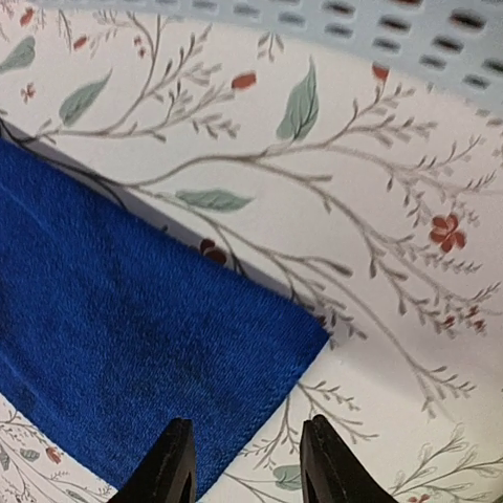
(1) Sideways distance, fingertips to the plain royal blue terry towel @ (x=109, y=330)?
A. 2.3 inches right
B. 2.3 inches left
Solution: B
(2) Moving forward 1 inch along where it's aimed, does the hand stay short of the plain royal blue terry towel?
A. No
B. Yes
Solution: B
